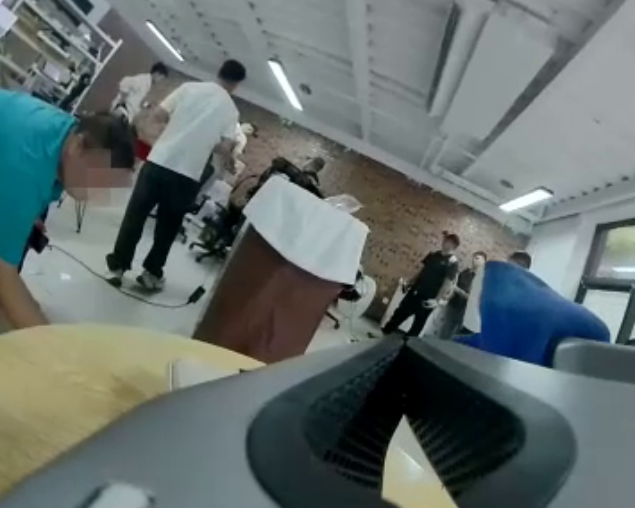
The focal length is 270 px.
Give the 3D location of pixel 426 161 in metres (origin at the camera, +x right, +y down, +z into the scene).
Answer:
(1.696, -1.468, 3.871)

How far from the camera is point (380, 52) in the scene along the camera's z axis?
7.774ft

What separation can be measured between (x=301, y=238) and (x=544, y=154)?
3.098 m

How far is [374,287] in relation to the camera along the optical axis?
12.947 ft

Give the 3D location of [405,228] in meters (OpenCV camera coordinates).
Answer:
(1.387, -0.402, 4.154)

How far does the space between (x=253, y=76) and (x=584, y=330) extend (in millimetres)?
5754

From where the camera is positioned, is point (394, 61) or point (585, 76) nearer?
point (585, 76)

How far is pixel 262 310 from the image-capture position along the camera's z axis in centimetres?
98.2

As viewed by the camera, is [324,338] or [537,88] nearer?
[537,88]

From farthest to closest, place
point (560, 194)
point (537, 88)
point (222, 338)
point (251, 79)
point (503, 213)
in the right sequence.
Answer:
point (251, 79), point (503, 213), point (560, 194), point (537, 88), point (222, 338)

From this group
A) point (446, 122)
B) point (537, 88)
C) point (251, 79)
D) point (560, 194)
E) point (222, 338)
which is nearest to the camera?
point (222, 338)

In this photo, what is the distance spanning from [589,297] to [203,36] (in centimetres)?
732.5

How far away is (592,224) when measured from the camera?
235.7 cm

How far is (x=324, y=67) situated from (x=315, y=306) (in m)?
3.535

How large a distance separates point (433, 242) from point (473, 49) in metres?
3.108

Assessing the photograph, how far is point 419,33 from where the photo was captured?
71.00 inches

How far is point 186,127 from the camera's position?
1627 mm

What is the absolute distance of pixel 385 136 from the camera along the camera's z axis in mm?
4131

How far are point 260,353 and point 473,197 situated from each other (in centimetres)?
421.2

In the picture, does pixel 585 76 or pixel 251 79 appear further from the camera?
pixel 251 79

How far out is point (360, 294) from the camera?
291.2 centimetres

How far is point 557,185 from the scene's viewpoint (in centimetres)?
257.2

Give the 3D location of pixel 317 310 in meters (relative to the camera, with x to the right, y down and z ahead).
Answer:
(-0.003, 0.207, 1.018)
